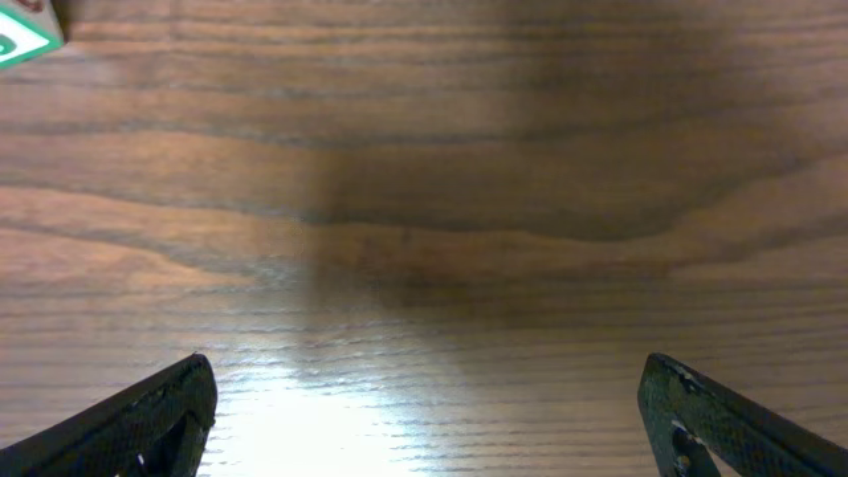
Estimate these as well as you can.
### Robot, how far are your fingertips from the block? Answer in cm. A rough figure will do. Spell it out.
seventeen centimetres

